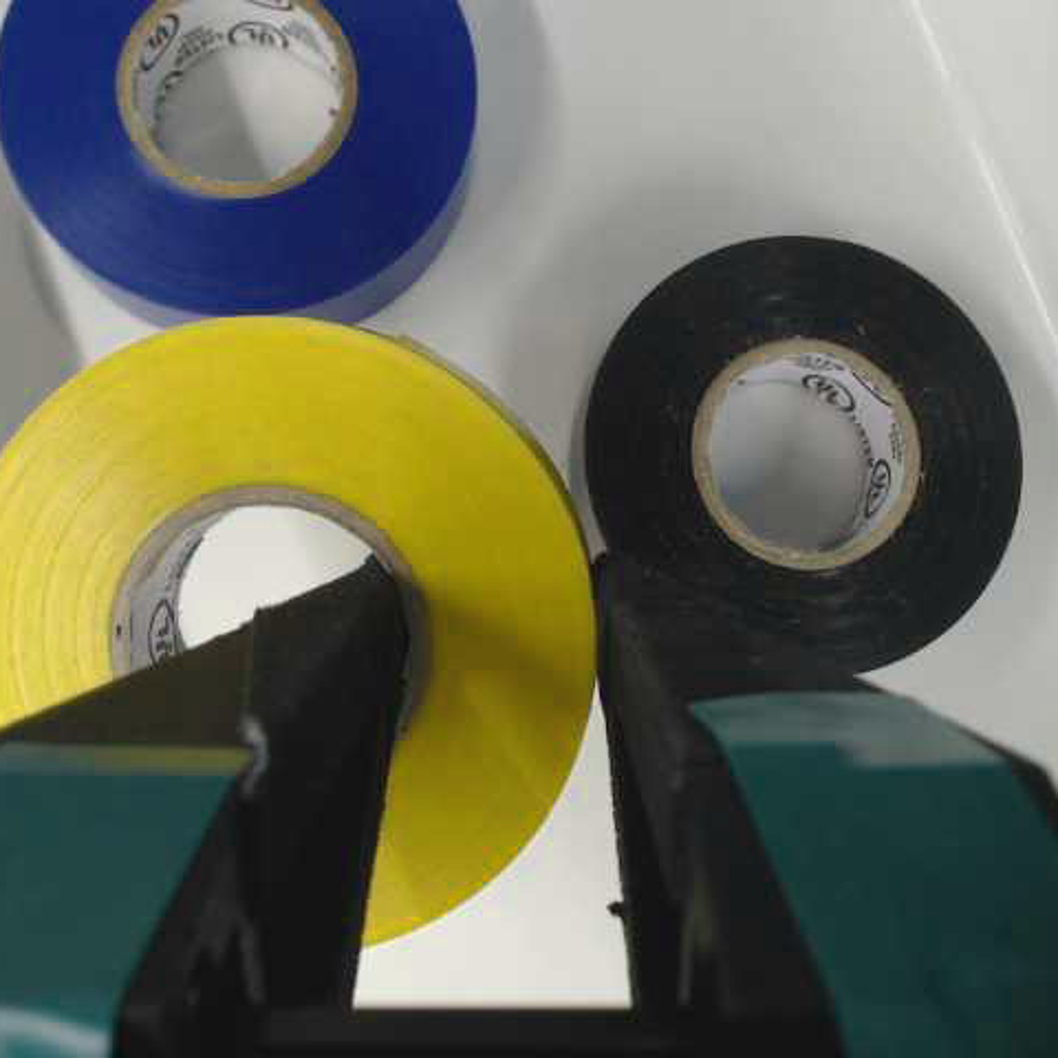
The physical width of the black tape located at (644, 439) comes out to 6.9 cm.
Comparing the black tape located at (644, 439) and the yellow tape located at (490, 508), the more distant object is the black tape.
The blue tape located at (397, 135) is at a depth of 22.5 cm.
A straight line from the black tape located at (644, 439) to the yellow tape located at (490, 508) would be 8.3 cm long.
